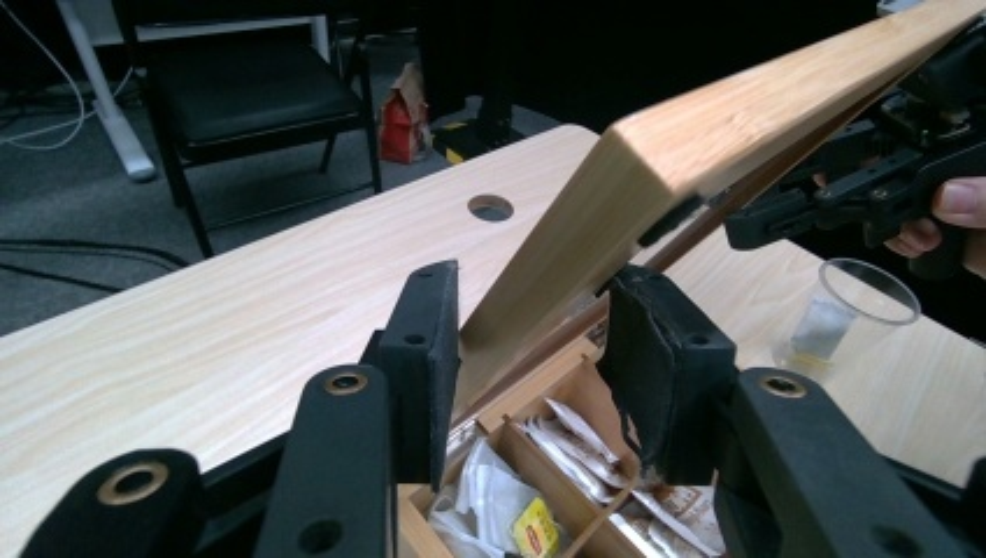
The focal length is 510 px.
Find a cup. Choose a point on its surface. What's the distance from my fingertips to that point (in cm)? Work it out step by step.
Where the fingertips would meet: pixel (535, 312), depth ≈ 11.4 cm
Cup: pixel (861, 305), depth ≈ 38.8 cm
Forward = object depth - fingertip depth = 38.8 - 11.4 = 27.4 cm
Right of the fingertips ≈ 27.6 cm
Down from the fingertips ≈ 1.3 cm
Total distance = √(forward² + right² + down²) = √(27.4² + 27.6² + 1.3²) = 38.9 cm
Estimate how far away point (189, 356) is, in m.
0.363
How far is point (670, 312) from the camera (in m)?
0.085
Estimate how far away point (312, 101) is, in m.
1.082
